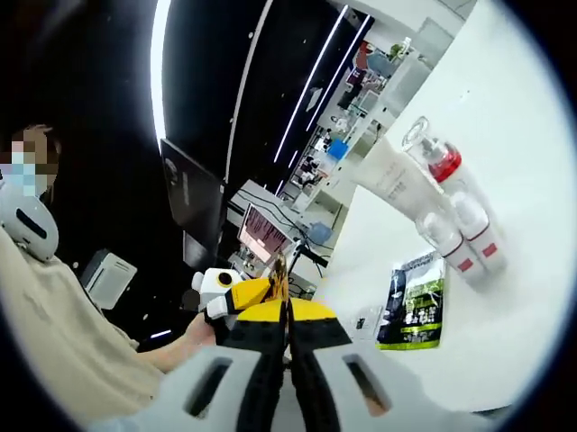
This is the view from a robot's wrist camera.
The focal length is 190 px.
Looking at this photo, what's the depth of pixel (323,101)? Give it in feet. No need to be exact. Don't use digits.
sixteen feet
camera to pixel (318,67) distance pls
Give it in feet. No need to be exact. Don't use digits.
twelve feet
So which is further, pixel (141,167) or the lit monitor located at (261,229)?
pixel (141,167)
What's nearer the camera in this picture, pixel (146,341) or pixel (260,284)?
pixel (260,284)
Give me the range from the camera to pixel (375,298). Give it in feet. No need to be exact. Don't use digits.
one foot
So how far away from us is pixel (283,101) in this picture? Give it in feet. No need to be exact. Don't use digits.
twelve feet
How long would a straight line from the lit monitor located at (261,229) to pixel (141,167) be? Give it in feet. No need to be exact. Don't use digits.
seven feet
